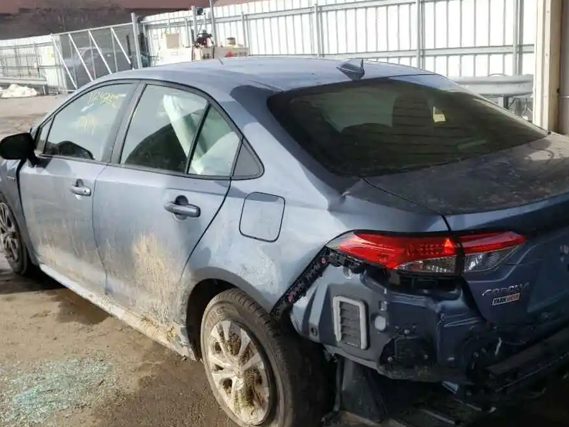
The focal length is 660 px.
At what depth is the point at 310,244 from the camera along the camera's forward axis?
244 centimetres

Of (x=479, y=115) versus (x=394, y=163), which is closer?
(x=394, y=163)

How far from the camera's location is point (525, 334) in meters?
2.37

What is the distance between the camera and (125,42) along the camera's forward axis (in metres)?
23.1

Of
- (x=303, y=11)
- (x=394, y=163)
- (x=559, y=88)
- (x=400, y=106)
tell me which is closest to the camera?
(x=394, y=163)

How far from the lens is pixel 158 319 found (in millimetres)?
3491

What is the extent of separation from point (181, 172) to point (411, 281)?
1.41 metres

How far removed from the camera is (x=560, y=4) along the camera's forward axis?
9884 mm

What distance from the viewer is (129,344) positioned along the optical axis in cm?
415

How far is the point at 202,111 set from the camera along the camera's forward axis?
3162mm

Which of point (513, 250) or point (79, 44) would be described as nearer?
point (513, 250)

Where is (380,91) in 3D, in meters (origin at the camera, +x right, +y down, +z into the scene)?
(0.47, -0.59, 3.22)

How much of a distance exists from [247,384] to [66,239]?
1.88m

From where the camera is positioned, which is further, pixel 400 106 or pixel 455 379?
pixel 400 106

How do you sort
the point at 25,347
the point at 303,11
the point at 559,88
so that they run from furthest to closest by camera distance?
the point at 303,11
the point at 559,88
the point at 25,347

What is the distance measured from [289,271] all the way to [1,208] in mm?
3688

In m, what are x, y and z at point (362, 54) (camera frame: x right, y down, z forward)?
(1.70, -3.43, 14.31)

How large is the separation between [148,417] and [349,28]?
1246 centimetres

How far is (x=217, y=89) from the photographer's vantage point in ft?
10.2

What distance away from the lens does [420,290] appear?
2209mm

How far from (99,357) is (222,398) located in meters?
1.17

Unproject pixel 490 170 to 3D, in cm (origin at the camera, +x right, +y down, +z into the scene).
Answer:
(83, -17, 262)

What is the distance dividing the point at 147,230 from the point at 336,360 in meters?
1.27
